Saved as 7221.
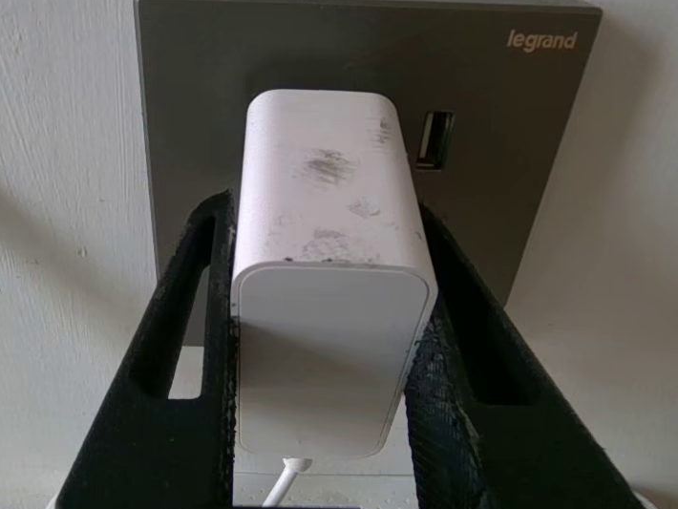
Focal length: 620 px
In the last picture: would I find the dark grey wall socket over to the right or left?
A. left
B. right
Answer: B
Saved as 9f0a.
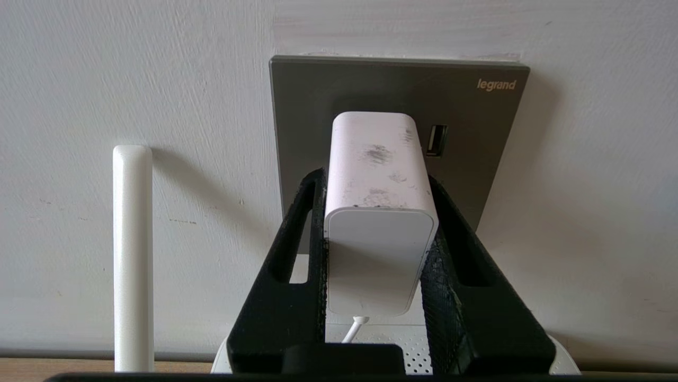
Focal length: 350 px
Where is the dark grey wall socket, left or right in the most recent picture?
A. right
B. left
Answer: A
